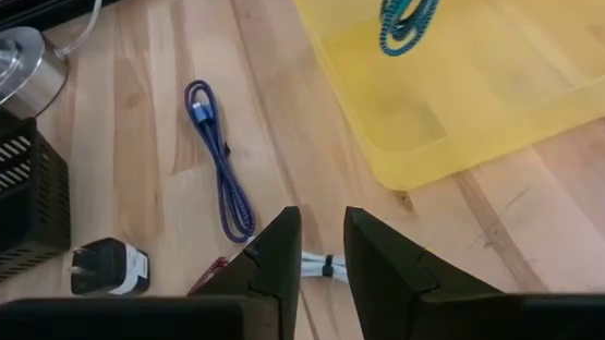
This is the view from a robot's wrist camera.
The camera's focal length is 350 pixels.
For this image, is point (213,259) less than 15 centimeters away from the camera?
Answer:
No
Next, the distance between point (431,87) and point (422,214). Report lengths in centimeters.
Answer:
About 10.3 centimeters
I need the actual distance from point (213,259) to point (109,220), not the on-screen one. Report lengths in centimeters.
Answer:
About 9.9 centimeters
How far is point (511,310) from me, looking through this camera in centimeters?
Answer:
About 4.0 centimeters
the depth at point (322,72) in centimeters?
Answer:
About 30.3 centimeters
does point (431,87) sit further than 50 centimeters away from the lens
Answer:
No
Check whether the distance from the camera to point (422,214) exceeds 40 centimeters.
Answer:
No
